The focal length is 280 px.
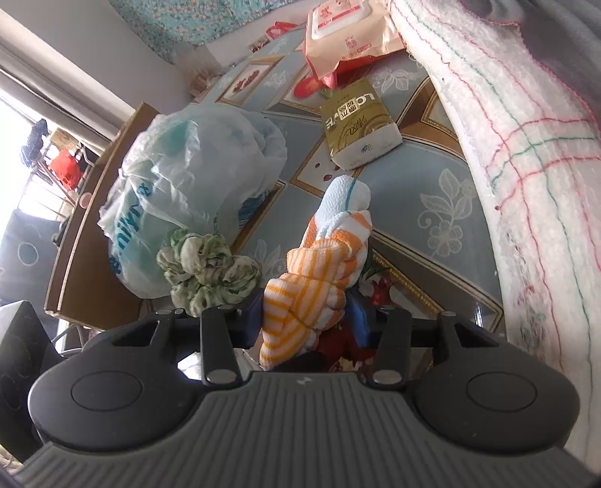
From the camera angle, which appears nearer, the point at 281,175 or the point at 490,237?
the point at 490,237

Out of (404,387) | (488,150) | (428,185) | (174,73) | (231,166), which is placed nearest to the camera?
(404,387)

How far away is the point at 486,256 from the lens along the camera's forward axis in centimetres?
13.2

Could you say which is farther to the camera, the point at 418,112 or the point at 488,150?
the point at 418,112

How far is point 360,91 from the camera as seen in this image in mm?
212

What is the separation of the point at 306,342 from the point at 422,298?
7.3 centimetres

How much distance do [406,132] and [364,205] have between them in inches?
3.86

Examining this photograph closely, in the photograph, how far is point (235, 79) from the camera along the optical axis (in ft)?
1.638

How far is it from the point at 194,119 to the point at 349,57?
170mm

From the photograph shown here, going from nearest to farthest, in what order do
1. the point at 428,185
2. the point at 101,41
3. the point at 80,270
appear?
the point at 428,185
the point at 80,270
the point at 101,41

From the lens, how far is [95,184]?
0.549 m

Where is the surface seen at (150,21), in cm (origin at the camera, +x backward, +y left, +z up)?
(-129.7, 105.3, 144.3)

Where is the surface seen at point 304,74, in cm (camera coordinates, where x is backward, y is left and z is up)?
(-34.3, -0.1, 21.6)

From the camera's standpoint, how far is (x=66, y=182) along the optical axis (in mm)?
1652

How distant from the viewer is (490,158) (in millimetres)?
112

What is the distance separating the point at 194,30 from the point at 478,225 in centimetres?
204.3

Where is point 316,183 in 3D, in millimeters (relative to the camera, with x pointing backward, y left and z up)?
(-239, -11, 41)

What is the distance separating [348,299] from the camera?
118 mm

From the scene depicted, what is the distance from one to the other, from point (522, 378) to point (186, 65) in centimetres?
226.3

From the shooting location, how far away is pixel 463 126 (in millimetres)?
141

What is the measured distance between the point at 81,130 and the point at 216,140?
1795mm

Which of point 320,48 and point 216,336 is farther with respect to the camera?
point 320,48

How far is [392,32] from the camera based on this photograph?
222mm
